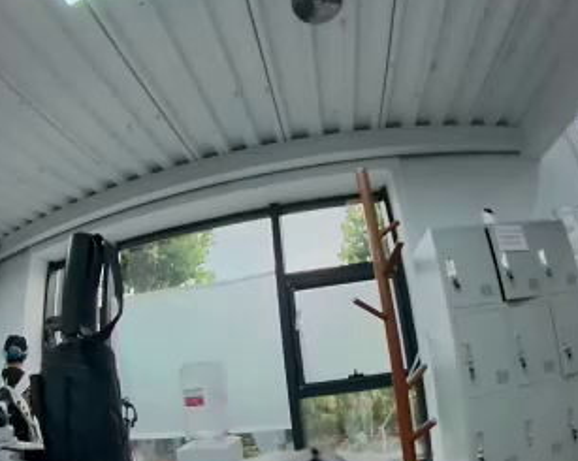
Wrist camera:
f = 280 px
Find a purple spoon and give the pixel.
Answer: No purple spoon in view, so I can't say.
